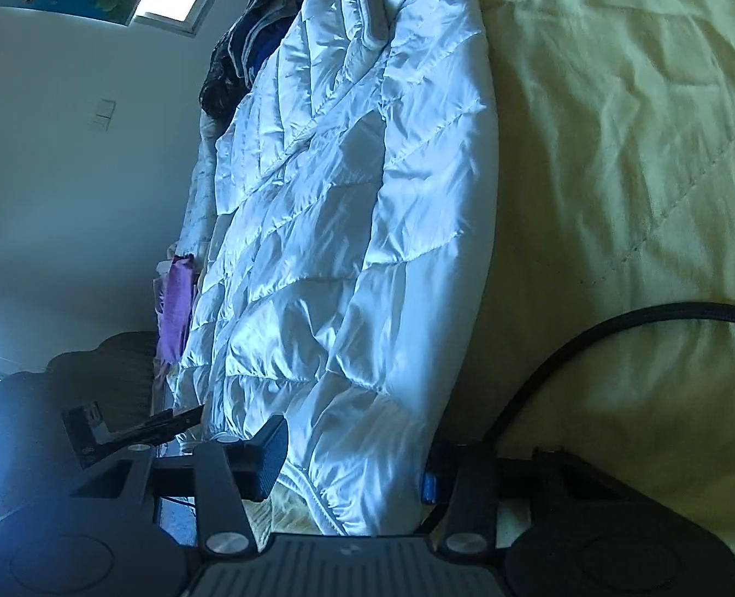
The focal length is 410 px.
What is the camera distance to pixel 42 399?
1322mm

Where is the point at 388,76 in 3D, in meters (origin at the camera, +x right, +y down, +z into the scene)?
(0.014, -0.136, 0.222)

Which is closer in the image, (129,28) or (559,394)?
(559,394)

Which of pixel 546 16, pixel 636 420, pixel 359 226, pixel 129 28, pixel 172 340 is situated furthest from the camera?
pixel 129 28

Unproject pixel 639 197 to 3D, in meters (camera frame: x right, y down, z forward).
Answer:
(0.073, -0.029, 0.090)

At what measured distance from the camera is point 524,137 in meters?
0.129

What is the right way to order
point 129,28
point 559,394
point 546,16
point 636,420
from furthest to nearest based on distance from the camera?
point 129,28
point 546,16
point 559,394
point 636,420

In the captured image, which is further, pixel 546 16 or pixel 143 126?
pixel 143 126

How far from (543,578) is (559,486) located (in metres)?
0.029

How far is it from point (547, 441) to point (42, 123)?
101.93 inches

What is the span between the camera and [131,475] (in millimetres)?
68

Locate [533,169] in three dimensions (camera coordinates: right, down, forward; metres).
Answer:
(0.056, -0.044, 0.124)

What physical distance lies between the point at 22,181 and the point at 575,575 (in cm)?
266.0

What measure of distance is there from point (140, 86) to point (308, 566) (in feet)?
8.023

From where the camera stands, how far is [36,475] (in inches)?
41.06

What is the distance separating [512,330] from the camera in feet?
0.404

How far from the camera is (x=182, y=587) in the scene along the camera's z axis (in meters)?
0.041

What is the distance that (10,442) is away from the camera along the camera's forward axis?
1.074 meters

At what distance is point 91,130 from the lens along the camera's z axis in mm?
1741

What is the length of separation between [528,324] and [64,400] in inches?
75.15

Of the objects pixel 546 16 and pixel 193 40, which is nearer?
pixel 546 16

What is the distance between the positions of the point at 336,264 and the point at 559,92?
0.445 feet

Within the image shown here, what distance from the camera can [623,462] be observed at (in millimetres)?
84
